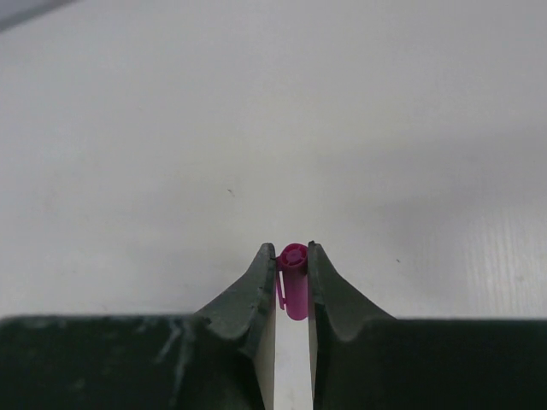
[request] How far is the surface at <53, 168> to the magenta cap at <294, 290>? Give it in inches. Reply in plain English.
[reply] The segment joining the surface at <53, 168> and the magenta cap at <294, 290> has a length of 20.9 in.
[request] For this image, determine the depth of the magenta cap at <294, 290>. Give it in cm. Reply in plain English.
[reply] The z-distance from the camera to the magenta cap at <294, 290> is 14.2 cm.
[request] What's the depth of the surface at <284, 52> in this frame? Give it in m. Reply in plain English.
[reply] The camera is separated from the surface at <284, 52> by 0.391 m.
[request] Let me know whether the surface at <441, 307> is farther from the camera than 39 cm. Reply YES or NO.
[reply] NO
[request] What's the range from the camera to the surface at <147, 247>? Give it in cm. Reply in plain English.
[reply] Relative to the camera, the surface at <147, 247> sits at a depth of 46.0 cm.
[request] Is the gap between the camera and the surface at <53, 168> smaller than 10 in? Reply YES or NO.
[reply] NO
